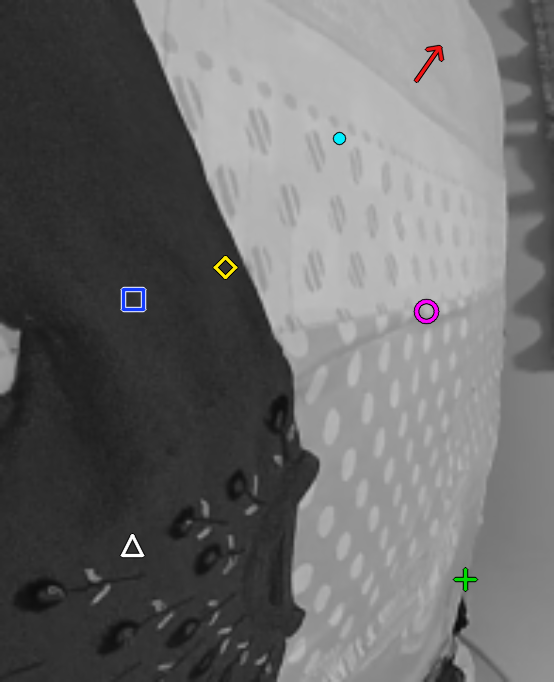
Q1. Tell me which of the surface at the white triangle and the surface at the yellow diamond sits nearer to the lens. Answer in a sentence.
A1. Between the surface at the yellow diamond and the surface at the white triangle, the nearer to the camera turns out to be the surface at the white triangle.

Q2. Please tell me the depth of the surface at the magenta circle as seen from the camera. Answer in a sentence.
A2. The z-distance from the camera to the surface at the magenta circle is 62.3 cm.

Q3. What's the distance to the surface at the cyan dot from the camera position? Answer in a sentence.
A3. The range from the camera to the surface at the cyan dot is 41.5 cm.

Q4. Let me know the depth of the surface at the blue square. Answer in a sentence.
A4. From the viewpoint of this photo, the surface at the blue square is 23.6 cm away.

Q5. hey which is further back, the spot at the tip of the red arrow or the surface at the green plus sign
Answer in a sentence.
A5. Of the pair the spot at the tip of the red arrow and the surface at the green plus sign, the one farther out is the surface at the green plus sign.

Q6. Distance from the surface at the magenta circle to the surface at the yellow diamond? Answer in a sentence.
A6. The segment joining the surface at the yellow diamond and the surface at the magenta circle has a length of 38.0 cm.

